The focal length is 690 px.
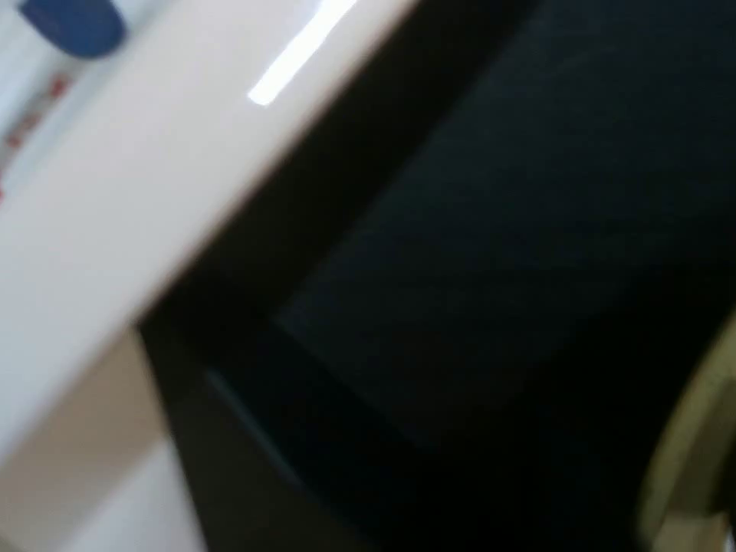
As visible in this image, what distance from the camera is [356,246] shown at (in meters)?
0.16

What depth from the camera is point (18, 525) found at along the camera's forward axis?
17.0 cm

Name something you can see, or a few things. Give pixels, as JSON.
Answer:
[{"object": "bowl", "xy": [707, 399]}]

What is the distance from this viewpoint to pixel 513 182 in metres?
0.16

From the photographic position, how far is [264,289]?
0.527 feet

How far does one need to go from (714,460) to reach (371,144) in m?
0.10

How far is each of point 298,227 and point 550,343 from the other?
66mm

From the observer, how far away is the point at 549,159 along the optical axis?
0.16m

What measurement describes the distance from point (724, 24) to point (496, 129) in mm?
54

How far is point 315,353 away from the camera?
163 millimetres

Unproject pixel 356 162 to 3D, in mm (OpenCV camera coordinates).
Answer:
(-3, -26, 158)

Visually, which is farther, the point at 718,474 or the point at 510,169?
the point at 510,169

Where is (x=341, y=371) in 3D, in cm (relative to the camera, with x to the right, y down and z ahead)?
(-0.6, 2.3, 16.4)

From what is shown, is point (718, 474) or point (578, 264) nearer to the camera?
point (718, 474)

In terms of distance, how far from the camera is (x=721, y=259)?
0.16m

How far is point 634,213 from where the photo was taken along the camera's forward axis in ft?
0.53
